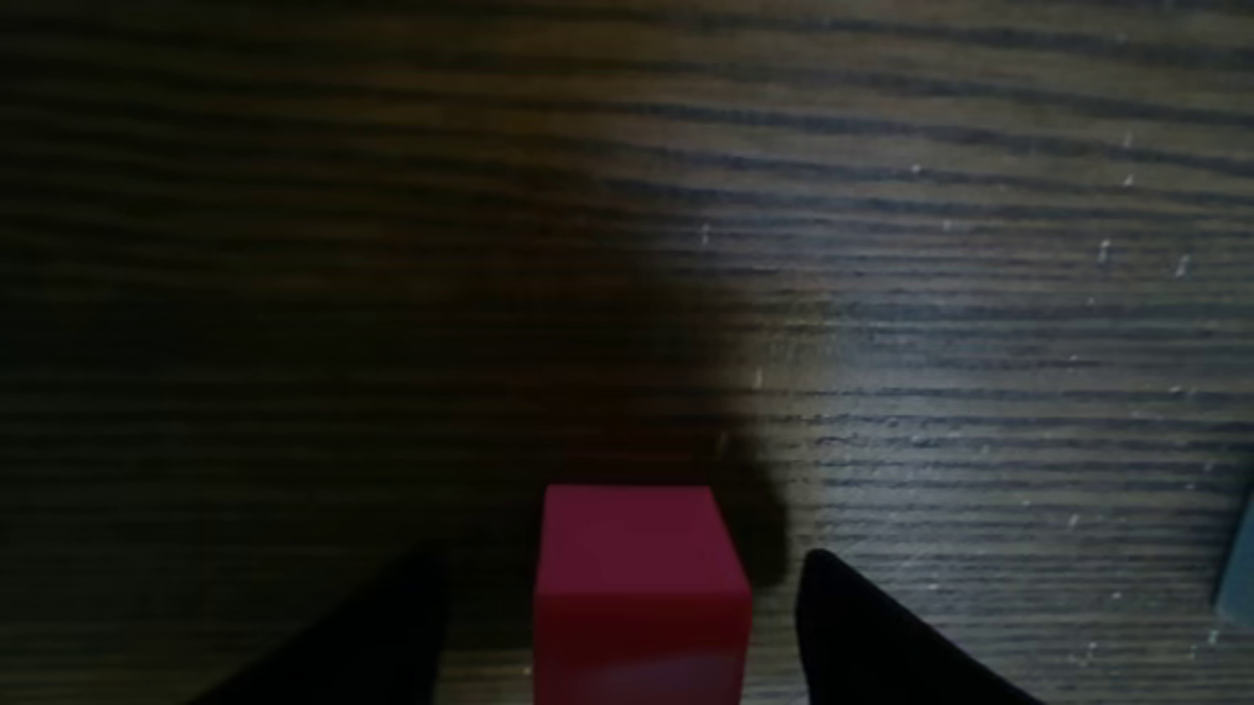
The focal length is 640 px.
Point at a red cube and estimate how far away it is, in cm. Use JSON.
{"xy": [641, 586], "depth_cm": 7.5}
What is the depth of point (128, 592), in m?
0.099
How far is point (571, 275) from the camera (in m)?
0.090
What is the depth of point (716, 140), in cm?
8.7
